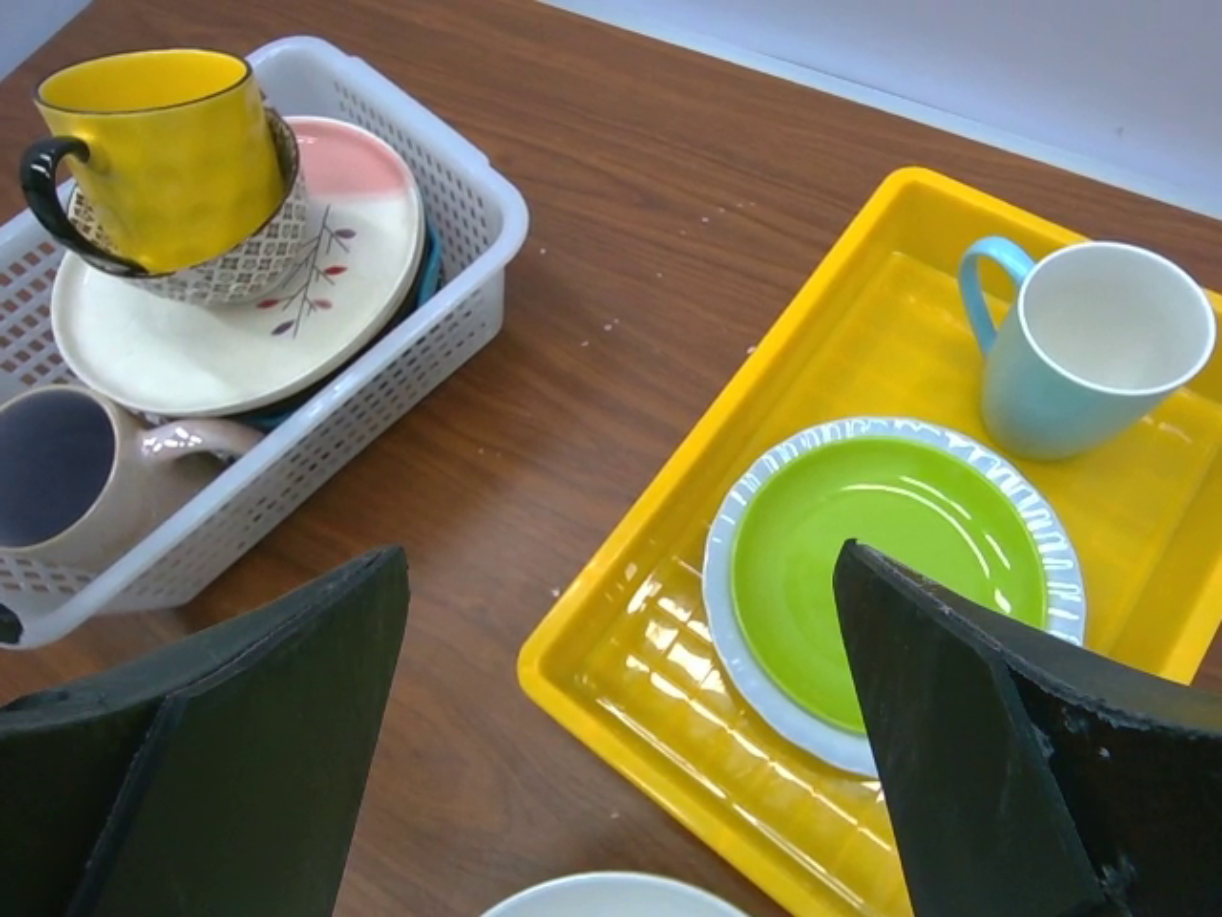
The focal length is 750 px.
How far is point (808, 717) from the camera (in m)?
0.351
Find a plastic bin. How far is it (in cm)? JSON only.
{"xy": [342, 430], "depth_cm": 42.9}
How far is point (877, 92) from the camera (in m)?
0.561
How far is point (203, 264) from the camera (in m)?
0.346
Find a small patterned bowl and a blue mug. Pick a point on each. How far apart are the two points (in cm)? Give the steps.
Small patterned bowl: pixel (239, 268), depth ~ 35.8 cm
Blue mug: pixel (1079, 344), depth ~ 38.5 cm
Gap across the image ~ 42.2 cm
Depth gap = 38.5 - 35.8 = 2.7 cm
Total distance = sqrt(gap across the image**2 + depth gap**2) = sqrt(42.2**2 + 2.7**2) = 42.3 cm
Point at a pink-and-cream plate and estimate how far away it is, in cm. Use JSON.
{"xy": [287, 325], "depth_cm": 39.5}
